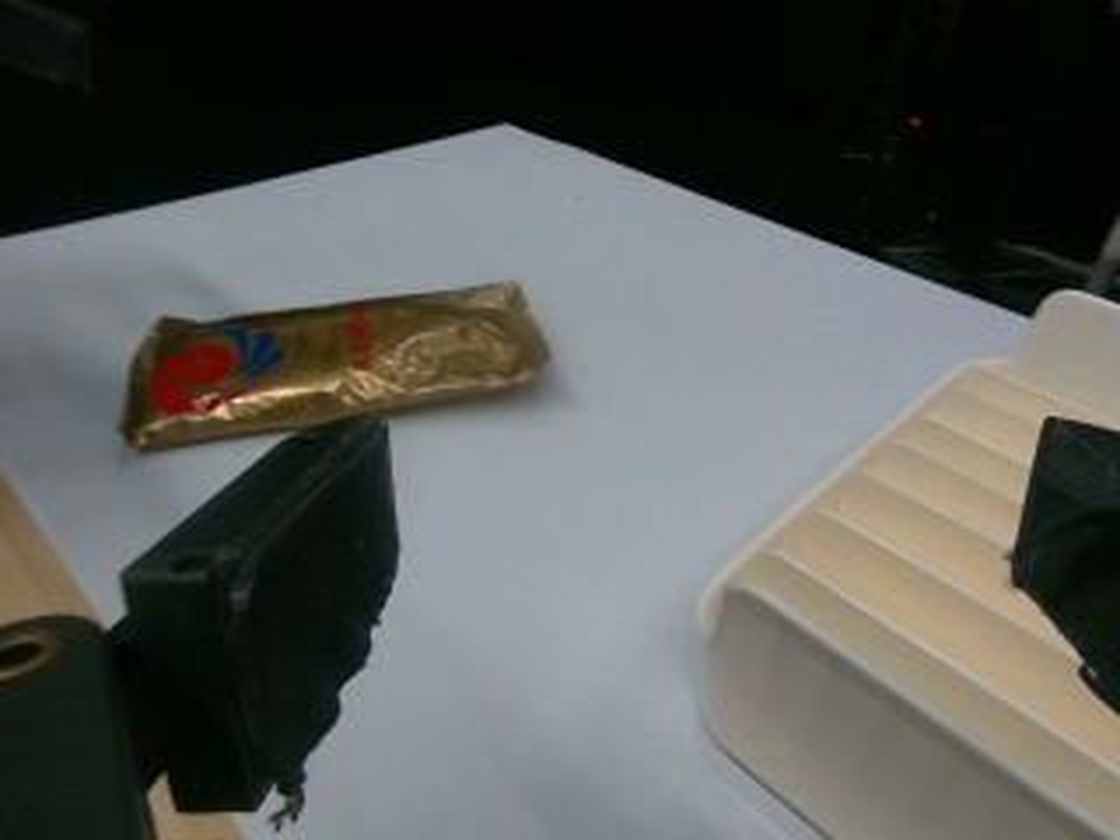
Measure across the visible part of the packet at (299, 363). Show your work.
Actual span ≈ 19.1 cm
Opposite edges: (128, 389), (533, 328)
Span in pixels = √((533 − 128)² + (389 − 328)²) = 410 px
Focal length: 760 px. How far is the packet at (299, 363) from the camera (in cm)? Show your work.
Depth = focal length × actual span ÷ span in pixels = 760 × 19.1 ÷ 410 = 35.4 cm
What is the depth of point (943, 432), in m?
0.29
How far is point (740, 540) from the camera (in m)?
0.32
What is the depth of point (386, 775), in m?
0.23
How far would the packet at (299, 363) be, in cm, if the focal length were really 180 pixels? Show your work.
Depth = focal length × actual span ÷ span in pixels = 180 × 19.1 ÷ 410 = 8.4 cm
